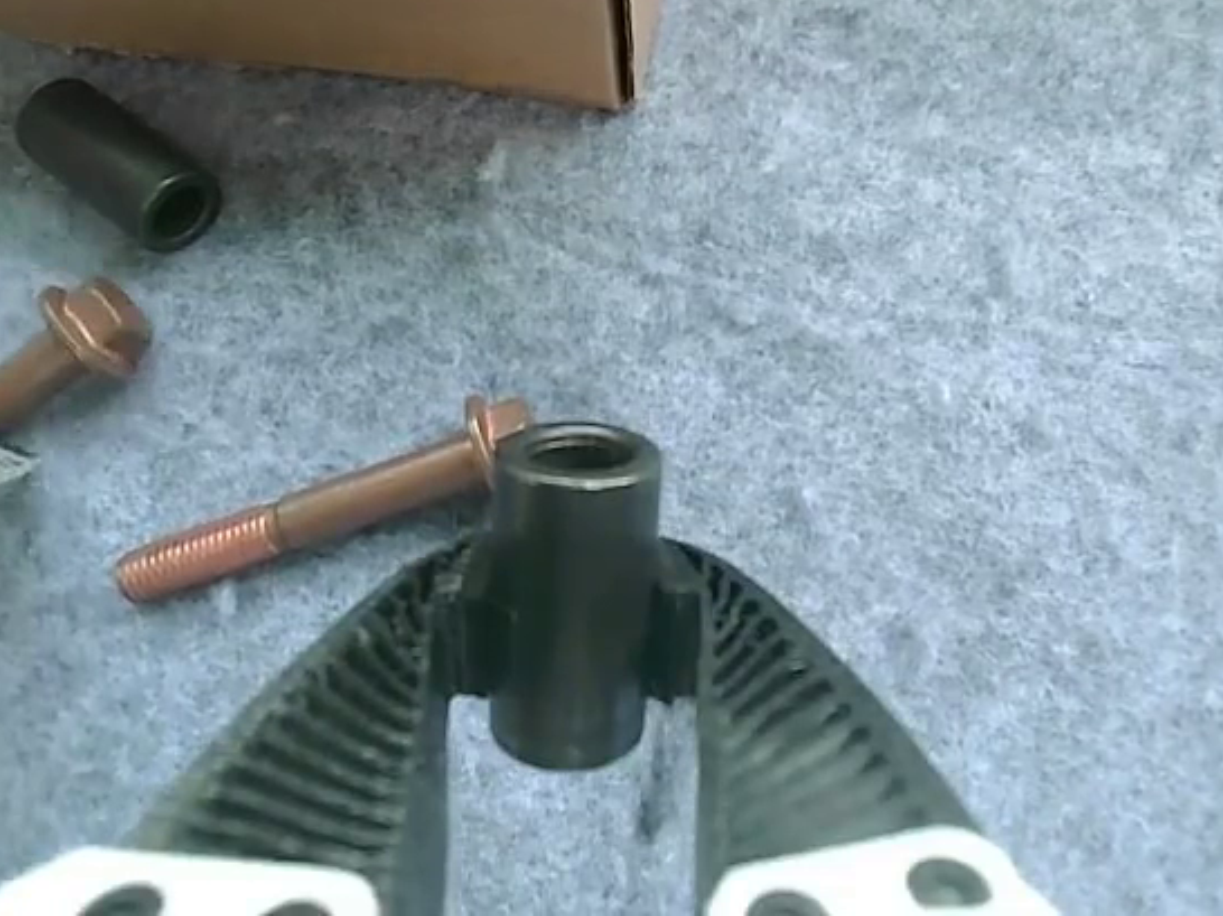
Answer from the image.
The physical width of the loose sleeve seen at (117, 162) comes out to 1.8 centimetres.
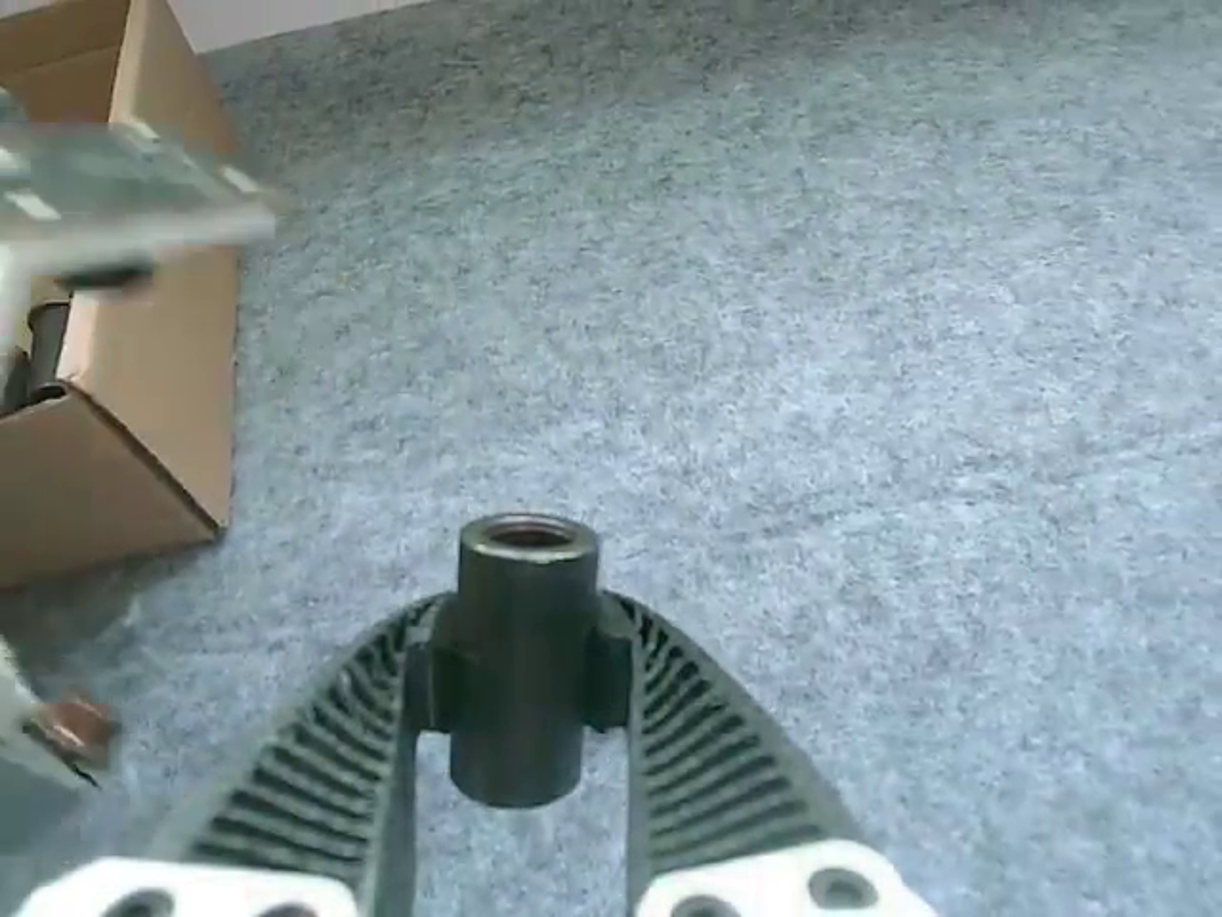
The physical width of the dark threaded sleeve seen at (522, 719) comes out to 2.1 centimetres.
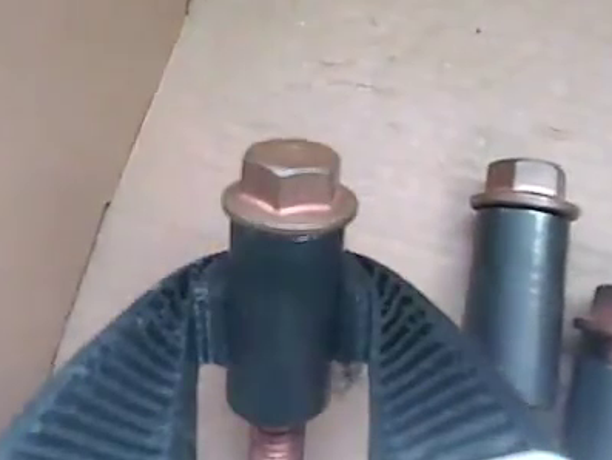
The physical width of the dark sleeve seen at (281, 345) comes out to 1.9 centimetres.
